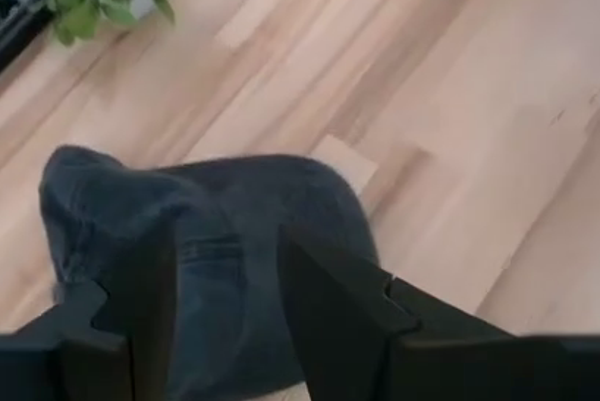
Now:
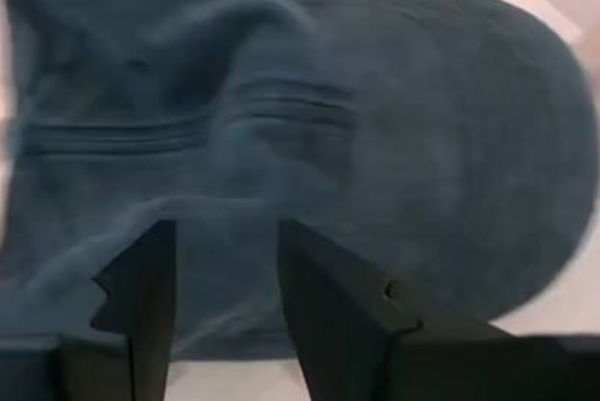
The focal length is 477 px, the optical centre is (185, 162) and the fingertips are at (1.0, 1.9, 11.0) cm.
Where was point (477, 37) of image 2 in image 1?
[302, 190]
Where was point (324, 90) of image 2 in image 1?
[221, 243]
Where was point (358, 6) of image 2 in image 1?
[238, 185]
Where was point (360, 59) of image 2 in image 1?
[241, 216]
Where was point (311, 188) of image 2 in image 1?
[225, 298]
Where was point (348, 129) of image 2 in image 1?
[239, 257]
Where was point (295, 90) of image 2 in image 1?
[206, 246]
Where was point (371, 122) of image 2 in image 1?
[249, 255]
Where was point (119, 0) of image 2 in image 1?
[108, 212]
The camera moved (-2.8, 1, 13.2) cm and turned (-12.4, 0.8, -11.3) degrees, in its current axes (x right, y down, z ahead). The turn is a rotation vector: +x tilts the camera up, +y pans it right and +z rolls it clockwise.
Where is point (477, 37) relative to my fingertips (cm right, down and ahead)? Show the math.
In image 1: (302, 190)
Lens distortion: small
Corrected for the turn = (302, 190) rotated by (12.4, -0.8, 11.3) degrees = (298, 109)
Shift in x = 298 - 477 = -179 px
Pixels from centre = 298 - 185 = 113 px
Depth = (focal length * move right - pixels from centre * move ahead) / shift = (477 * (-2.8) - 113 * 13.2) / (-179) = (-1335.6 - 1491.6) / (-179) = -2827.2 / (-179) = 15.8 cm
Right of the camera = (x - centre x) * depth / focal length = (477 - 185) * 15.8 / 477 = 9.7 cm
Down from the camera = (y - centre y) * depth / focal length = (37 - 162) * 15.8 / 477 = -4.1 cm
From the fingertips = (right, down, depth) - fingertips = (9.7, -4.1, 15.8) - (1.0, 1.9, 11.0) = (8.7, -6.0, 4.8) cm
Between the fingers? no
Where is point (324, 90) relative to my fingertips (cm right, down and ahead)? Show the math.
In image 1: (221, 243)
Lens distortion: small
Corrected for the turn = (221, 243) rotated by (12.4, -0.8, 11.3) degrees = (208, 144)
Shift in x = 208 - 324 = -116 px
Pixels from centre = 208 - 185 = 23 px
Depth = (focal length * move right - pixels from centre * move ahead) / shift = (477 * (-2.8) - 23 * 13.2) / (-116) = (-1335.6 - 303.6) / (-116) = -1639.2 / (-116) = 14.1 cm
Right of the camera = (x - centre x) * depth / focal length = (324 - 185) * 14.1 / 477 = 4.1 cm
Down from the camera = (y - centre y) * depth / focal length = (90 - 162) * 14.1 / 477 = -2.1 cm
From the fingertips = (right, down, depth) - fingertips = (4.1, -2.1, 14.1) - (1.0, 1.9, 11.0) = (3.1, -4.0, 3.1) cm
Between the fingers? no
